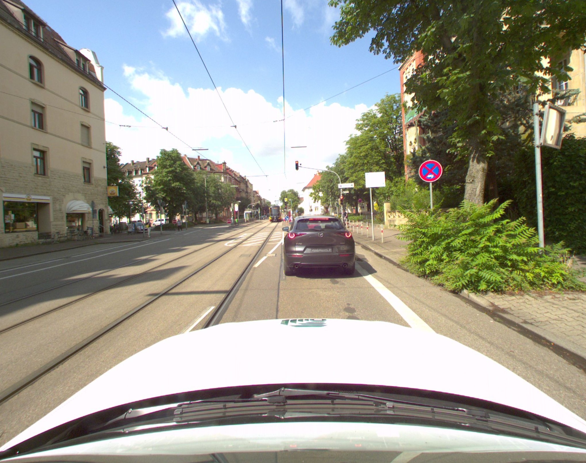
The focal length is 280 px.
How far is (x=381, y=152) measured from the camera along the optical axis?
3274cm

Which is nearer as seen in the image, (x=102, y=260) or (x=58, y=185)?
(x=102, y=260)

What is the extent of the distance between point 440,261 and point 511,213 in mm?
9578

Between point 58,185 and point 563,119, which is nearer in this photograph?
point 563,119

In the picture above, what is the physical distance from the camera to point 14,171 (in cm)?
1935

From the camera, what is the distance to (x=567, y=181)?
23.0 ft

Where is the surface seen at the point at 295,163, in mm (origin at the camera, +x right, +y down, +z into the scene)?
(300, -6282, 25787)

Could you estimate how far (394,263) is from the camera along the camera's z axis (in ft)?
29.2

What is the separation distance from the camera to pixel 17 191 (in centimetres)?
1960

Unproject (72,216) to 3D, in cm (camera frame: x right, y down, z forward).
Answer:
(-2237, -156, 2910)

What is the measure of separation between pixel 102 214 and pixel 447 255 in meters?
32.1

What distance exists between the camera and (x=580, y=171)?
22.5 feet

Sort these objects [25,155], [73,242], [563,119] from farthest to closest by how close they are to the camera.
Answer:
[73,242], [25,155], [563,119]

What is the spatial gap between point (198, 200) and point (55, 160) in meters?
34.8

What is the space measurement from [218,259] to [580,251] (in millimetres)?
10710

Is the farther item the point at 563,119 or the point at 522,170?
the point at 522,170

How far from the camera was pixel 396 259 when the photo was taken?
891cm

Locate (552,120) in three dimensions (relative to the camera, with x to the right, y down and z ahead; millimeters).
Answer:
(4765, -2014, 4875)

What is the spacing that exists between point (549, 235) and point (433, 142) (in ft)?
16.9

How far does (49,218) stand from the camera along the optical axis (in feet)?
73.0

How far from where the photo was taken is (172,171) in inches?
1813

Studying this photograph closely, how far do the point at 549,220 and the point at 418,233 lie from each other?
420 centimetres

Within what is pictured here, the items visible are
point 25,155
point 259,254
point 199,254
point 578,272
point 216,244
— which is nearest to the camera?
point 578,272
